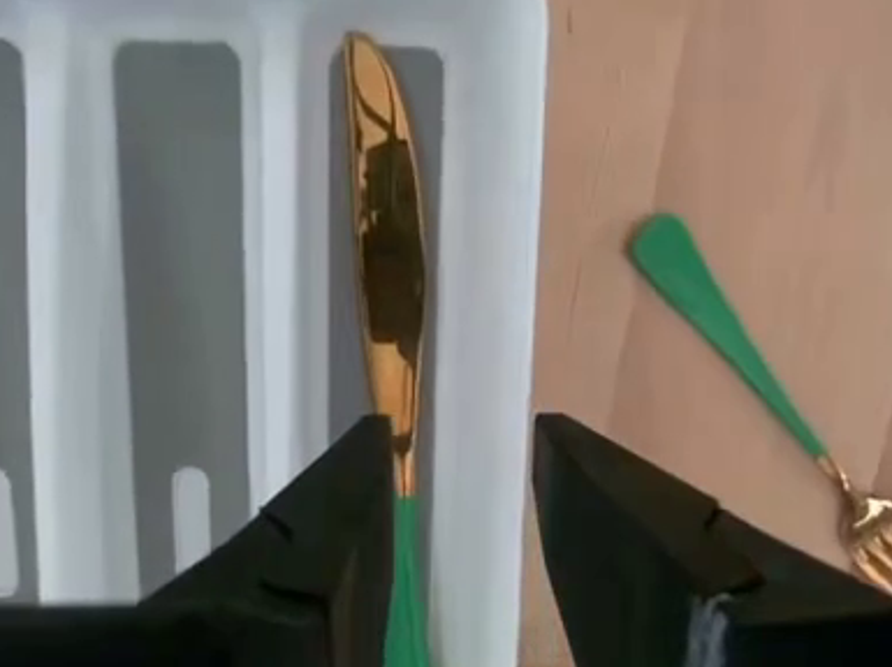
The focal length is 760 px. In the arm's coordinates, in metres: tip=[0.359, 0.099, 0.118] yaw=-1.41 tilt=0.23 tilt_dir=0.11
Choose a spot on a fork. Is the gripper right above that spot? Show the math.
Fork: pixel (740, 346)
Where the gripper would land: (426, 343)
Gap right in the image ≈ 0.100 m
Gap up in the image ≈ -0.002 m
Image right, in the arm's axes = (cos(yaw), sin(yaw)) = (cos(-1.41), sin(-1.41)) = (0.160, -0.987)
Image up, in the arm's axes = (-sin(yaw), cos(yaw)) = (0.987, 0.160)
Move = gap right × image right + gap up × image up = 0.100 × (0.160, -0.987) + (-0.002) × (0.987, 0.160) = (0.014, -0.099) m
New position = tip + move = (0.359, 0.099) + (0.014, -0.099) = (0.373, 0.000) m
Length of the move = √(0.014² + (-0.099)²) = 0.100 m
Lined up (within 0.02 m)? 0.100 ≥ 0.02, so no
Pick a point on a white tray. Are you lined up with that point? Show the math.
White tray: pixel (508, 195)
Where the gripper would land: (426, 343)
Gap right in the image ≈ 0.018 m
Gap up in the image ≈ 0.042 m
Image right, in the arm's axes = (cos(yaw), sin(yaw)) = (cos(-1.41), sin(-1.41)) = (0.160, -0.987)
Image up, in the arm's axes = (-sin(yaw), cos(yaw)) = (0.987, 0.160)
Move = gap right × image right + gap up × image up = 0.018 × (0.160, -0.987) + 0.042 × (0.987, 0.160) = (0.044, -0.011) m
New position = tip + move = (0.359, 0.099) + (0.044, -0.011) = (0.403, 0.088) m
Length of the move = √(0.044² + (-0.011)²) = 0.045 m
Lined up (within 0.02 m)? 0.045 ≥ 0.02, so no
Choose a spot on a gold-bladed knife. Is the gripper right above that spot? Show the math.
Gold-bladed knife: pixel (388, 195)
Where the gripper would land: (426, 343)
Gap right in the image ≈ -0.011 m
Gap up in the image ≈ 0.043 m
Image right, in the arm's axes = (cos(yaw), sin(yaw)) = (cos(-1.41), sin(-1.41)) = (0.160, -0.987)
Image up, in the arm's axes = (-sin(yaw), cos(yaw)) = (0.987, 0.160)
Move = gap right × image right + gap up × image up = -0.011 × (0.160, -0.987) + 0.043 × (0.987, 0.160) = (0.041, 0.018) m
New position = tip + move = (0.359, 0.099) + (0.041, 0.018) = (0.400, 0.117) m
Length of the move = √(0.041² + 0.018²) = 0.045 m
Lined up (within 0.02 m)? 0.045 ≥ 0.02, so no
